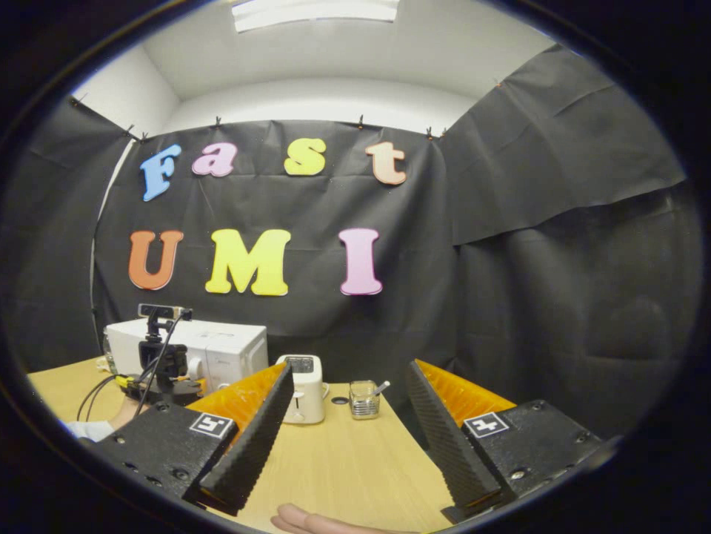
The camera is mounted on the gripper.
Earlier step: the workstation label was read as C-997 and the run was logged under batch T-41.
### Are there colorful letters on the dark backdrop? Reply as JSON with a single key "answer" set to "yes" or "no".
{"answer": "yes"}

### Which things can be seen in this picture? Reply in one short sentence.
In view are a toaster, a white boxy appliance, a glass container, gripper jaws, part of a hand, a wooden table and letters on a black curtain.

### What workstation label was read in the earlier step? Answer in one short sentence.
The workstation label was read as C-997.

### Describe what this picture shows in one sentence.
A fisheye view shows two gripper jaws over a wooden table with small appliances, in front of black sheeting decorated with bright letters.

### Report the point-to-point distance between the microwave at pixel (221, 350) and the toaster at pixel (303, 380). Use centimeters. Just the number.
20.3

